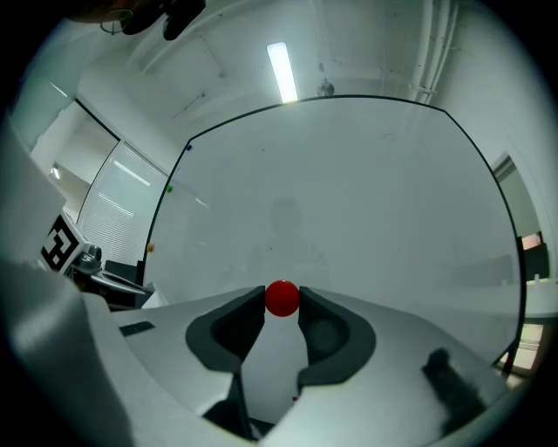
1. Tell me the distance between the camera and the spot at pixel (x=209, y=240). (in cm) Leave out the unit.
25.7
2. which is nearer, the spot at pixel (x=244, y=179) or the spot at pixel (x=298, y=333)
spot at pixel (x=298, y=333)
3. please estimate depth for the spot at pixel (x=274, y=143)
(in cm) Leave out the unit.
31.0
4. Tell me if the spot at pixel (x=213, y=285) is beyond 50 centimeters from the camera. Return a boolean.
false
